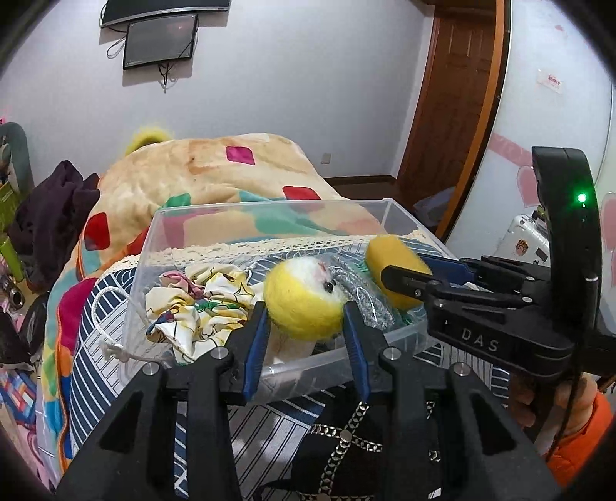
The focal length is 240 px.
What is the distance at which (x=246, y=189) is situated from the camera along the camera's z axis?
516 mm

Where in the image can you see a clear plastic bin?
(270, 210)

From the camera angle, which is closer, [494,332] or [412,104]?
[494,332]

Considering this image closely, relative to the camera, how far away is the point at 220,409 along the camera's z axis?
0.175 feet

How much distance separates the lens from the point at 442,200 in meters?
1.489

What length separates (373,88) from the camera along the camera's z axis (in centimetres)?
153.0

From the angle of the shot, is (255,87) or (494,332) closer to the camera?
(494,332)

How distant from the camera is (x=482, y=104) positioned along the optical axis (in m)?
1.168

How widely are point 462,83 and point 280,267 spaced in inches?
84.71

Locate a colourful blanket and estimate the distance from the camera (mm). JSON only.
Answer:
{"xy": [216, 170], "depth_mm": 548}

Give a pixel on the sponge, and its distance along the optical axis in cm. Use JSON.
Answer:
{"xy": [389, 256], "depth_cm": 17.9}

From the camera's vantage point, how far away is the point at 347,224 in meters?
0.276

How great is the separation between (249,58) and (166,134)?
65.9 centimetres

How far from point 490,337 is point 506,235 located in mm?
805

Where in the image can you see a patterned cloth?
[193,305]

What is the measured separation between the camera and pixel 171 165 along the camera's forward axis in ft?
1.759

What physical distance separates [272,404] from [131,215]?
19.98 inches

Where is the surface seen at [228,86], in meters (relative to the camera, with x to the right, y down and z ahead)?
(-0.464, -0.946, 1.088)

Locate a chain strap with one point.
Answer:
(347, 447)

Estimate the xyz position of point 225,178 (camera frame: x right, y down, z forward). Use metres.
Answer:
(-0.198, -0.171, 0.527)

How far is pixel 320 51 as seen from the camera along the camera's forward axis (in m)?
1.163

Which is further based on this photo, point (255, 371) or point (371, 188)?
point (371, 188)
